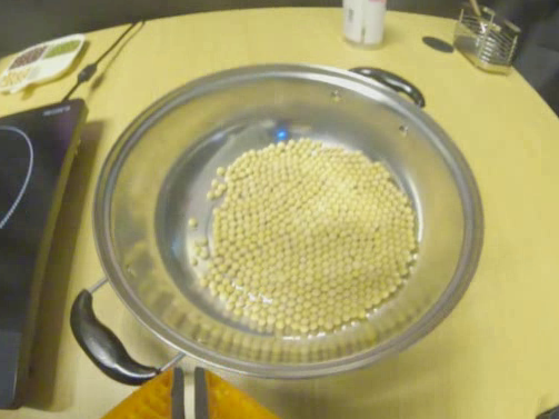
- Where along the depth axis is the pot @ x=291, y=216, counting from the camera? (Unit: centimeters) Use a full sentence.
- From the viewpoint of this photo, the pot @ x=291, y=216 is 30.3 centimeters away.
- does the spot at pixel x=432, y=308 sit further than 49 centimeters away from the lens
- no
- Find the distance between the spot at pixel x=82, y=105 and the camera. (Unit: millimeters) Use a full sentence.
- The z-distance from the camera to the spot at pixel x=82, y=105 is 325 millimeters.
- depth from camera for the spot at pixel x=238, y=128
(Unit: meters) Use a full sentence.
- In this image, the depth of the spot at pixel x=238, y=128 is roughly 0.325 meters.
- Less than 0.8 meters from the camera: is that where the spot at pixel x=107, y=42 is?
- yes
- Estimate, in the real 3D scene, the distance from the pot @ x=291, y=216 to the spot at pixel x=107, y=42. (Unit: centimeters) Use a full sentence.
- The actual distance between the pot @ x=291, y=216 and the spot at pixel x=107, y=42 is close to 49.3 centimeters.
